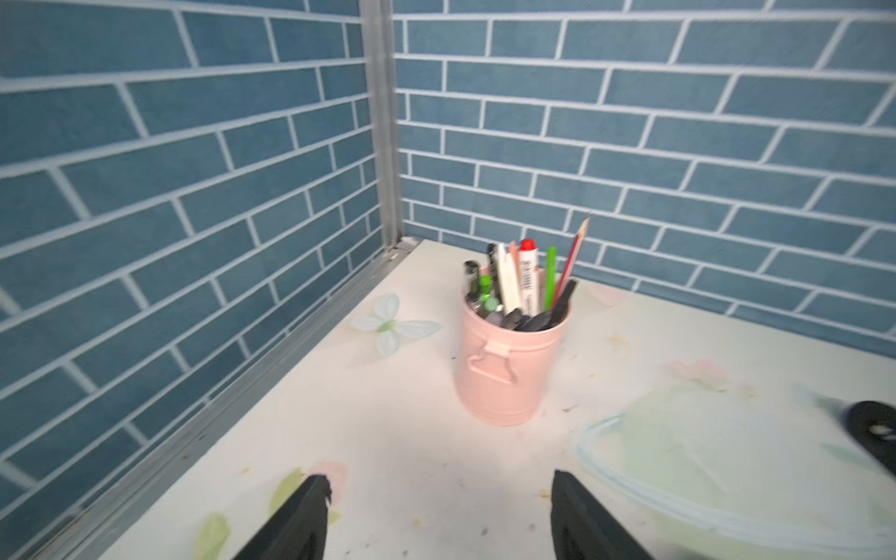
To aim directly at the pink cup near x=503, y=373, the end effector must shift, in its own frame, down.
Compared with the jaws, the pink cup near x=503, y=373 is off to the right.
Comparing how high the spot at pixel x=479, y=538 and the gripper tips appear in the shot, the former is lower.
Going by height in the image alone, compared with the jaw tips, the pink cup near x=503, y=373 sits higher.
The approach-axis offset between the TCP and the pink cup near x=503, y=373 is 14cm.
